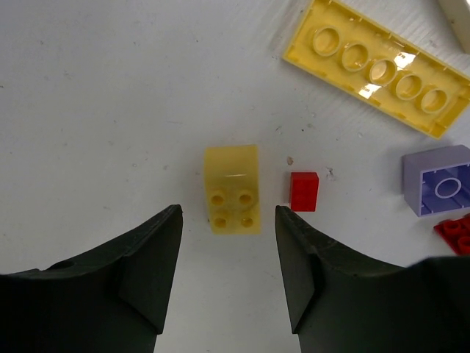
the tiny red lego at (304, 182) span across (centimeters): 1.7
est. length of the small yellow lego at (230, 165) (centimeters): 5.3
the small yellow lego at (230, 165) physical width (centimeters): 3.0
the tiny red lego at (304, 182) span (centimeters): 2.5
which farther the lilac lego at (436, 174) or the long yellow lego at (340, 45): lilac lego
